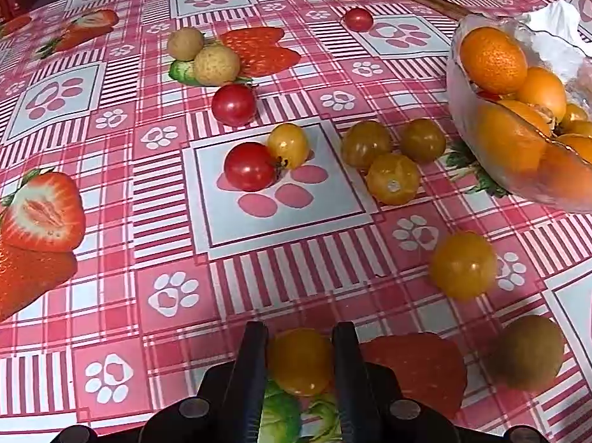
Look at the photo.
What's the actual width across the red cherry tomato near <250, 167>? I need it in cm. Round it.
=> 2 cm.
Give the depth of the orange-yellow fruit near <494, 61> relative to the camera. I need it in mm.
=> 156 mm.
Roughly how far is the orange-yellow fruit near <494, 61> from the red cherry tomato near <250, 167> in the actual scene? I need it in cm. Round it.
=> 12 cm.
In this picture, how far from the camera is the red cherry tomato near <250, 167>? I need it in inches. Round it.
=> 6 in.
